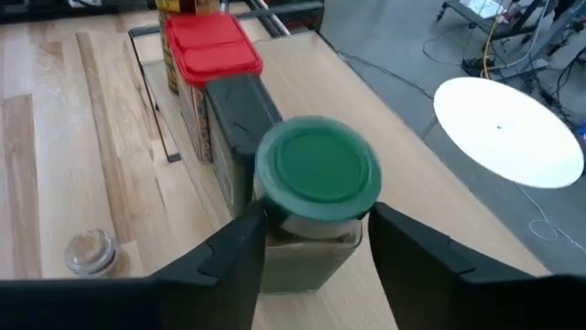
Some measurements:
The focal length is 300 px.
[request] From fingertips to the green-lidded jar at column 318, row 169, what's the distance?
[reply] Around 0.019 m, I'd say.
